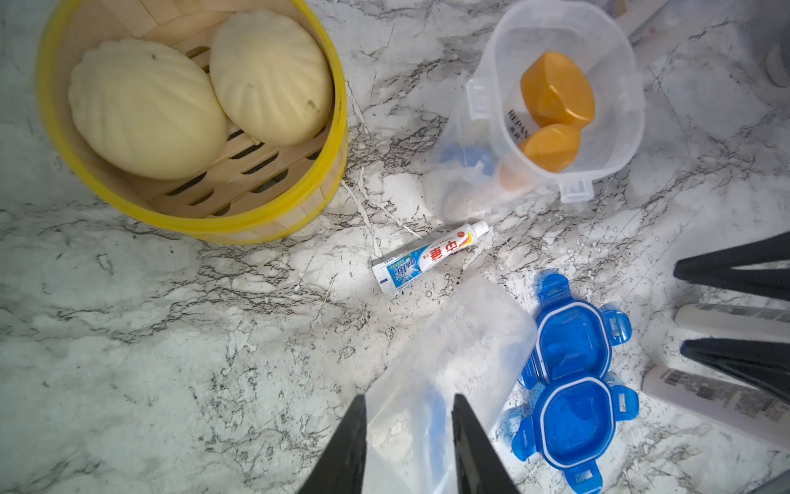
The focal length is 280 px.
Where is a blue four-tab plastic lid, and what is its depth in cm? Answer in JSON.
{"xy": [580, 332], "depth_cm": 26.3}
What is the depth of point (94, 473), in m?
0.188
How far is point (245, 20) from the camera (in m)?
0.160
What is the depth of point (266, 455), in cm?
20.9
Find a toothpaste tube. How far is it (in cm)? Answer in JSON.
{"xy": [399, 271], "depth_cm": 22.9}
